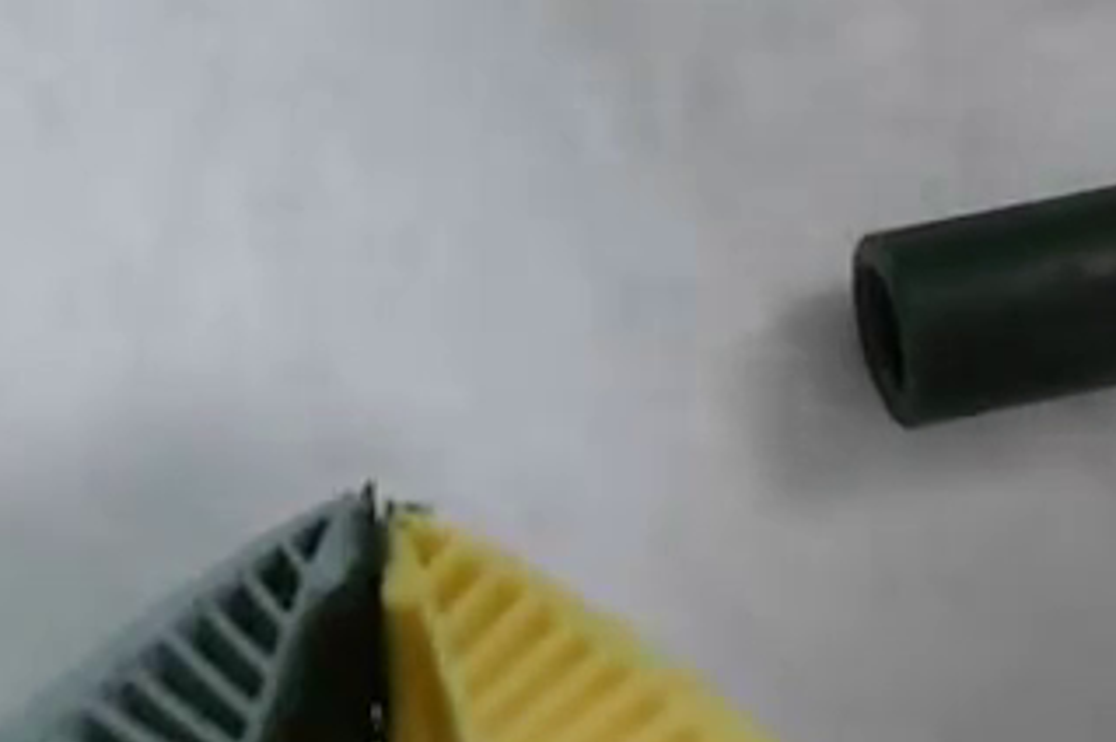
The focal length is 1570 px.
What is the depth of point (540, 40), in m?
0.161
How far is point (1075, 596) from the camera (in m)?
0.145
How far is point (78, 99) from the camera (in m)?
0.161
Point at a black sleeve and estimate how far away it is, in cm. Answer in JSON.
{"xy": [1075, 292], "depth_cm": 13.7}
